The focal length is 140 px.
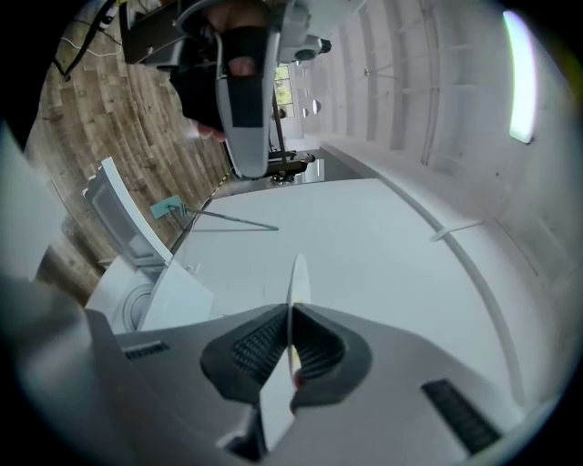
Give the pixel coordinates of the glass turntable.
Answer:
[138, 306]

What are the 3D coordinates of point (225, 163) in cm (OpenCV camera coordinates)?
(-113.8, -118.5, 202.7)

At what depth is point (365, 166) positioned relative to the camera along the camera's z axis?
5.284 feet

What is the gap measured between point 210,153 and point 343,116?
3.728 metres

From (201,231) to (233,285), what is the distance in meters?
0.677

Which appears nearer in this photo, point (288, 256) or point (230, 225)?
point (288, 256)

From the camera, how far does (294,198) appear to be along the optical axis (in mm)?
1200

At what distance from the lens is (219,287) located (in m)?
0.637

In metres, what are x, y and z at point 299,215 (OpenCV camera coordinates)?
(0.046, -0.136, 1.006)

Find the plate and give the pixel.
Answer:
[297,278]

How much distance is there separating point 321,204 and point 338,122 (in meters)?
4.034

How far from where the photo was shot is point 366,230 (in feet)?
2.633

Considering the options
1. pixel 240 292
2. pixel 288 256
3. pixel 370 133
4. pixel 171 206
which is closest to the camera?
pixel 240 292

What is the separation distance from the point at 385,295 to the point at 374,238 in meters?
0.350

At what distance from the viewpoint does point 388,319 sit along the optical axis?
42.7 centimetres

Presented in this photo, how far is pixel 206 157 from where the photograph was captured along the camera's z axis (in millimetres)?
1513

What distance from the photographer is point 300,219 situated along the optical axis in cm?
96.3

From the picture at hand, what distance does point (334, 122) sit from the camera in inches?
138.43

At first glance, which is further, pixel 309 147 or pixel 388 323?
pixel 309 147
